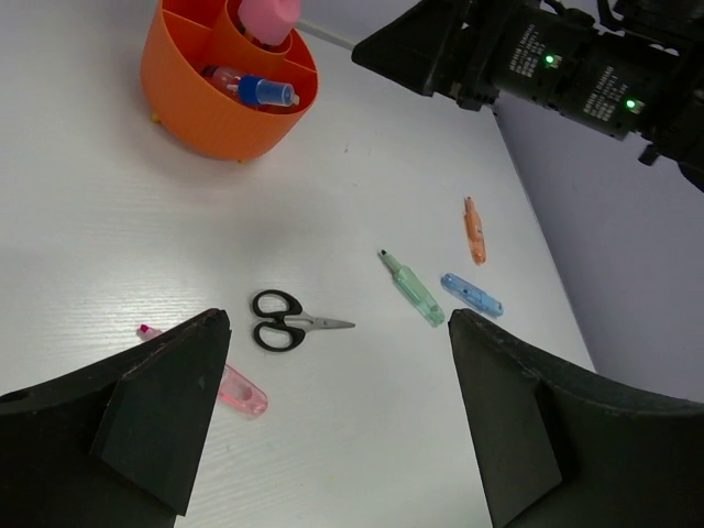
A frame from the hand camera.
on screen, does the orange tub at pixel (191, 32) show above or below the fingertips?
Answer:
Above
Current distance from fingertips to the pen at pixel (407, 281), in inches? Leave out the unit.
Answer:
14.7
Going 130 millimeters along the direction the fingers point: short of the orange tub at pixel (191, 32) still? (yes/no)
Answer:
Yes
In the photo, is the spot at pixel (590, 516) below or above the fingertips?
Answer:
Below
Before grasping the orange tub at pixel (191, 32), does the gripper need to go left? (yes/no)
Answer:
Yes
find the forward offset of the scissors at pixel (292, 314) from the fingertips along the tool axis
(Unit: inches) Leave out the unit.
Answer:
5.6
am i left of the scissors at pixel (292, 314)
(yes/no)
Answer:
No
